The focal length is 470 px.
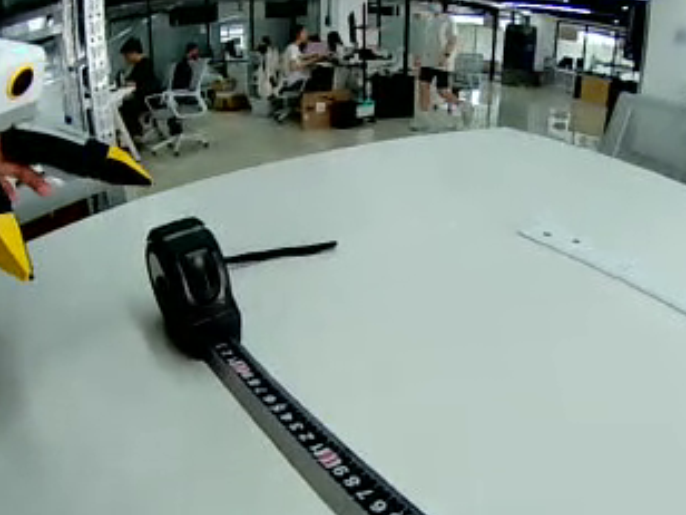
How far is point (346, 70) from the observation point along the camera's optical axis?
17.027 ft

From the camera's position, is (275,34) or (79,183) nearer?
(79,183)

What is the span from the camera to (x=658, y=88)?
13.897 feet

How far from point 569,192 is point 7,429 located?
730 mm

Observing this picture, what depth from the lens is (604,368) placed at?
0.295m

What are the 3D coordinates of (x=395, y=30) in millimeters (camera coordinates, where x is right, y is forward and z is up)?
(648, 5910, 3139)

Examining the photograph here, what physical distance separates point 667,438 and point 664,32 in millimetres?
5869

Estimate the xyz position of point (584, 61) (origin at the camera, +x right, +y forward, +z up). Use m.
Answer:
(3.124, 5.382, 2.784)

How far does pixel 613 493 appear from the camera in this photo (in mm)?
200

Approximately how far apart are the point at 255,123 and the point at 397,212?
5017 mm

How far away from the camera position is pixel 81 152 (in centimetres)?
33.7

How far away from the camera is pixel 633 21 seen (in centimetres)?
471.5

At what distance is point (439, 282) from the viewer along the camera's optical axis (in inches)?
16.09

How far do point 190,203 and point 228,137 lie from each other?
4359 millimetres

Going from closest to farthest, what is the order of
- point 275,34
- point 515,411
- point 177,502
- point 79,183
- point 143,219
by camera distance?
point 177,502, point 515,411, point 143,219, point 79,183, point 275,34

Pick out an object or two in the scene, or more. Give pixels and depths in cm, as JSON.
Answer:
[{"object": "table", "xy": [79, 393], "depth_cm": 28.7}]

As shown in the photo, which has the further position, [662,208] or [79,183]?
[79,183]

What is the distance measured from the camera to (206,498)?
21.4cm
